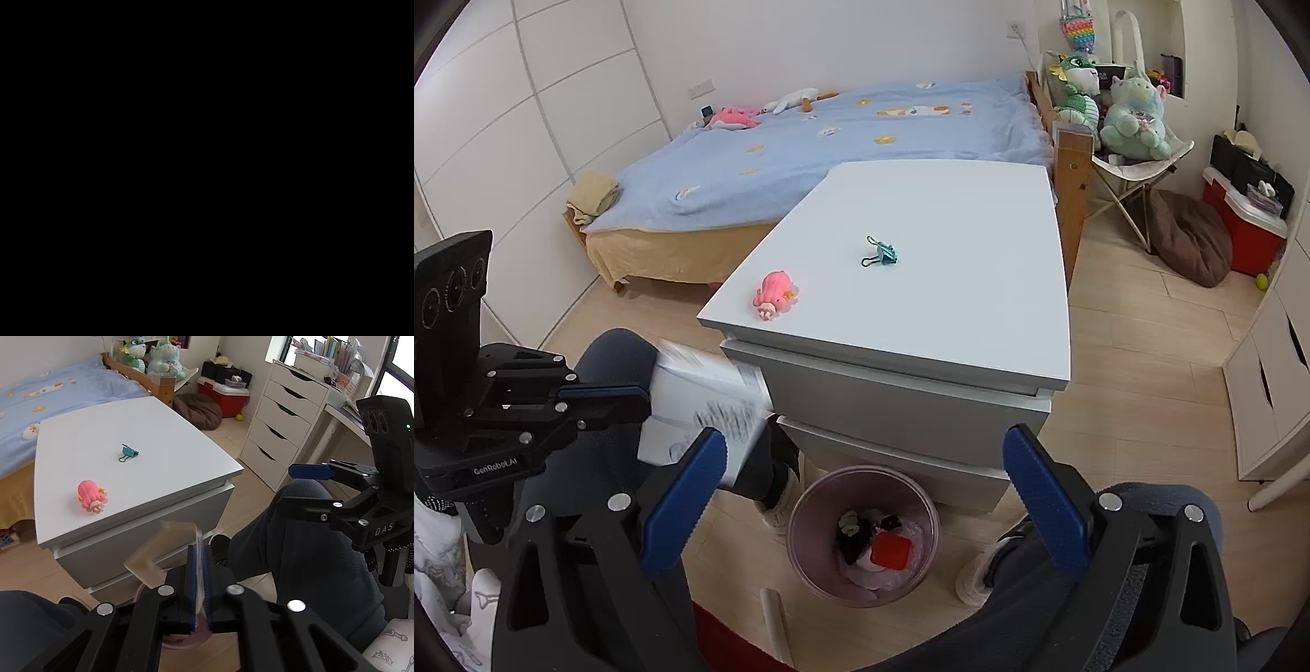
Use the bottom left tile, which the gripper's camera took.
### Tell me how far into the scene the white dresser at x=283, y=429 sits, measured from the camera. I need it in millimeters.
Approximately 924 millimeters.

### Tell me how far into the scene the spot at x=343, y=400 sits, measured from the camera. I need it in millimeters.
Approximately 757 millimeters.

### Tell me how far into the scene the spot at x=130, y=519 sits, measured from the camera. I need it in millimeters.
Approximately 268 millimeters.

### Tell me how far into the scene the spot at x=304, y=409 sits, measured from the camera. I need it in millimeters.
Approximately 778 millimeters.

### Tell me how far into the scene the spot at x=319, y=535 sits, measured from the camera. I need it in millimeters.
Approximately 251 millimeters.

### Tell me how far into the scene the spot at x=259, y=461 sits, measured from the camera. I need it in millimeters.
Approximately 1148 millimeters.

